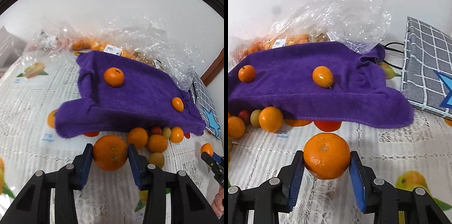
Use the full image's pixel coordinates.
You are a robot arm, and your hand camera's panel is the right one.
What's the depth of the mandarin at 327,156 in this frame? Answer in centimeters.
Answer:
9.8 cm.
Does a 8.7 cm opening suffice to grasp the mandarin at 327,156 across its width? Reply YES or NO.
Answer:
YES.
